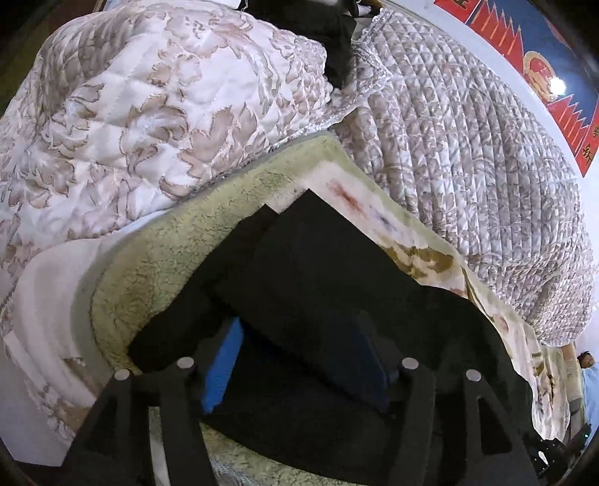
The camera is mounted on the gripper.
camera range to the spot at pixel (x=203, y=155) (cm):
15.2
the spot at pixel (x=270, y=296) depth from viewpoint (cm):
13.1
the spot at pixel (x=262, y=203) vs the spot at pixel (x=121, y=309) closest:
spot at pixel (x=121, y=309)
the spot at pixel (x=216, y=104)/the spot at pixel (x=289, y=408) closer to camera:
spot at pixel (x=289, y=408)
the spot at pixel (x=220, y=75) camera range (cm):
12.2
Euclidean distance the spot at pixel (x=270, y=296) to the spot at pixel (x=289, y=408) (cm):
6.4
